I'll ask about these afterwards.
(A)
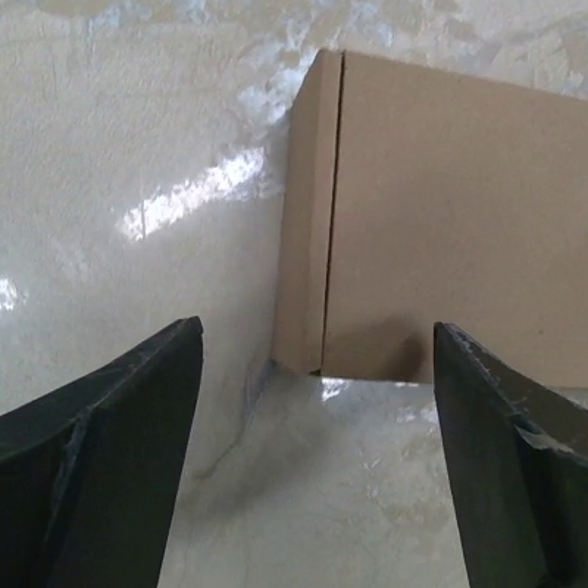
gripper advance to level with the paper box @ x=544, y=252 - 30 mm
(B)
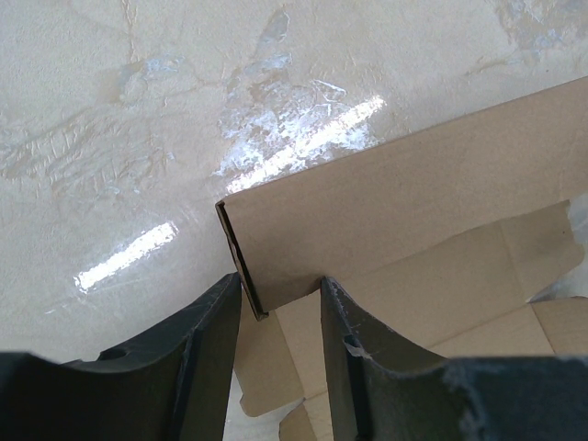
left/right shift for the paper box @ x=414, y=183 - 55 mm right
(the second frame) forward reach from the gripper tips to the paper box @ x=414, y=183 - 28 mm
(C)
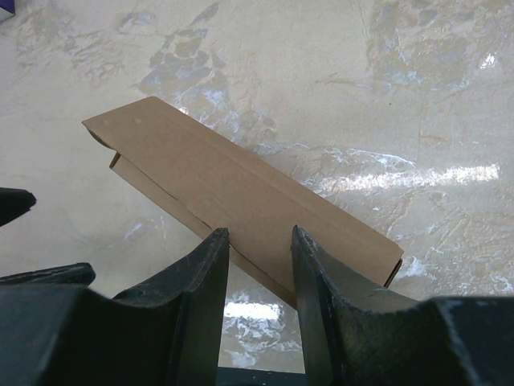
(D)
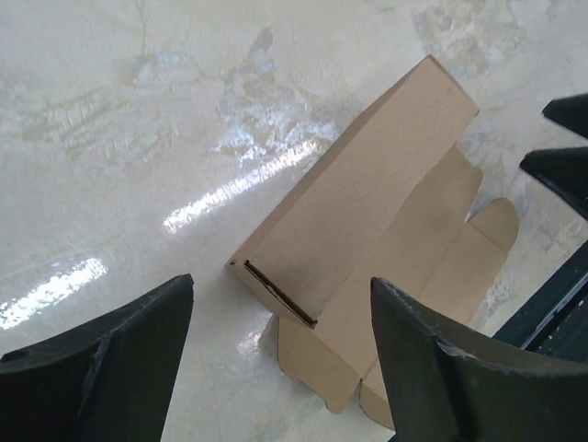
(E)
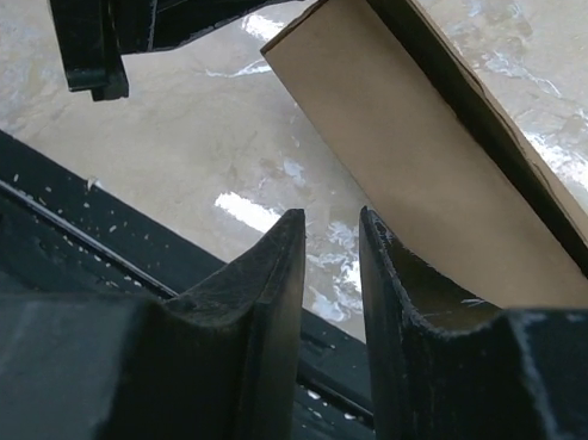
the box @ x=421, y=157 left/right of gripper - right
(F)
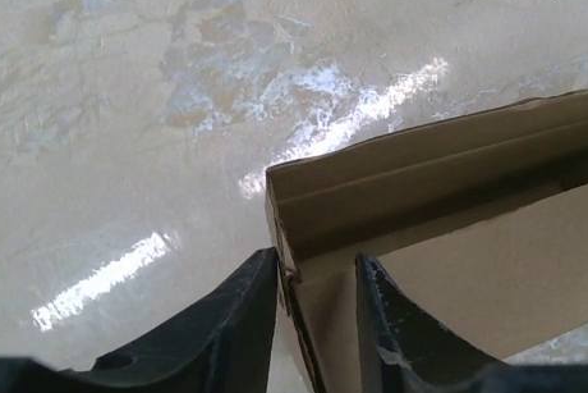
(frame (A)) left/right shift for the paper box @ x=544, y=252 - 67 mm right
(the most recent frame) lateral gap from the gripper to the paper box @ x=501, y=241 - 67 mm right
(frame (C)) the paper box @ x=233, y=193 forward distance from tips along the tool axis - 23 mm
